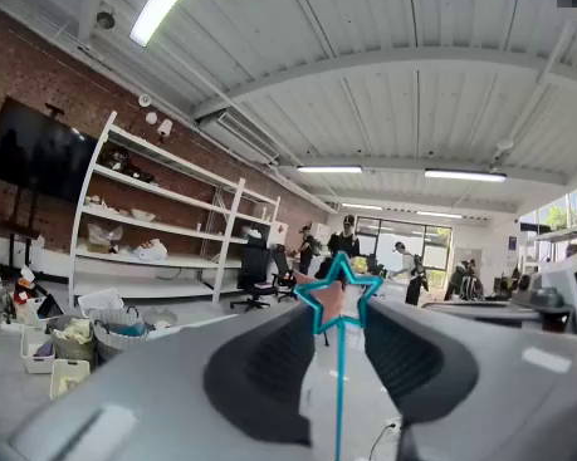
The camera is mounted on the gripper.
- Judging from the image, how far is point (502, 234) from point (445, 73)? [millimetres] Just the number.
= 5484
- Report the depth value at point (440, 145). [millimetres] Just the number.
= 1848
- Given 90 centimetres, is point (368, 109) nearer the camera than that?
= No
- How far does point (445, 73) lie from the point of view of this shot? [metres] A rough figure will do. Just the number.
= 0.92
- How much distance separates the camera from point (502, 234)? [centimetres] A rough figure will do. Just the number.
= 329
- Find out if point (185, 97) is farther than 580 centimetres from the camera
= No
